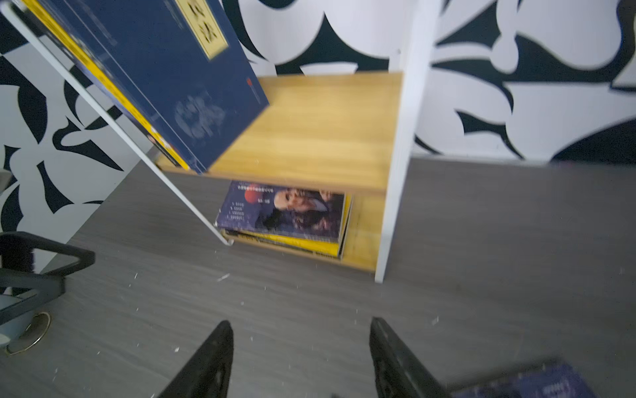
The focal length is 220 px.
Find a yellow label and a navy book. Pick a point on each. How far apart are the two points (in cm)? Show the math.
Yellow label: pixel (206, 24), depth ~ 23.0 cm
Navy book: pixel (160, 53), depth ~ 20.2 cm
Gap in the image plane ~ 5.4 cm
Depth gap = 23.0 - 20.2 = 2.8 cm
Distance = sqrt(gap in the image plane**2 + depth gap**2) = sqrt(5.4**2 + 2.8**2) = 6.1 cm
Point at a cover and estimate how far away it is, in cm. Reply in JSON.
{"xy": [266, 209], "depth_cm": 36.6}
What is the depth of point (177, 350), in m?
0.348
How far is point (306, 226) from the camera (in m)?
0.334
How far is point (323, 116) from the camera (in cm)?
27.6
